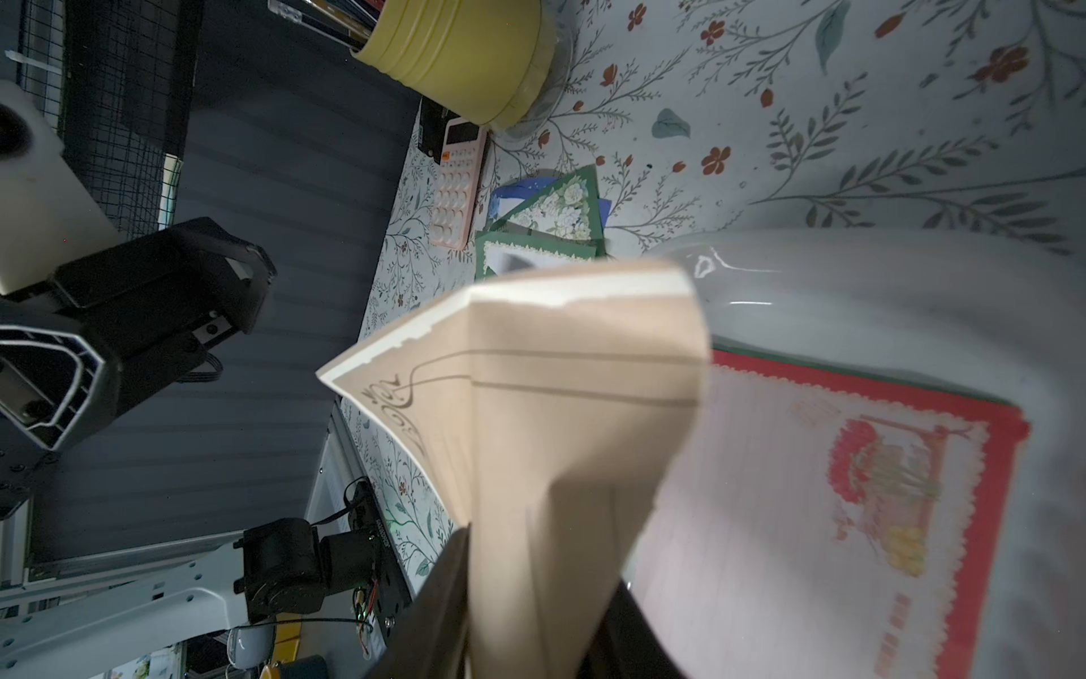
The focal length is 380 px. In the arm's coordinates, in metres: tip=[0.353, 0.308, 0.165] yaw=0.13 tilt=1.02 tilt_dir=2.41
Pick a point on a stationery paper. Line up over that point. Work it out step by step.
Stationery paper: pixel (816, 548)
Spot straight below the gripper: (742, 492)
Gap right in the picture: about 0.029 m
Gap up in the picture: about -0.019 m
Picture right, in the arm's axes = (cos(yaw), sin(yaw)) = (cos(0.13), sin(0.13)) = (0.992, 0.130)
Picture up, in the arm's axes = (-sin(yaw), cos(yaw)) = (-0.130, 0.992)
Move = gap right * picture right + gap up * picture up = 0.029 * (0.992, 0.130) + (-0.019) * (-0.130, 0.992) = (0.031, -0.015) m
New position = tip + move = (0.353, 0.308) + (0.031, -0.015) = (0.384, 0.293) m
Distance to move = sqrt(0.031^2 + (-0.015)^2) = 0.034 m
Lined up before the move (within 0.02 m)? 0.034 >= 0.02, so no
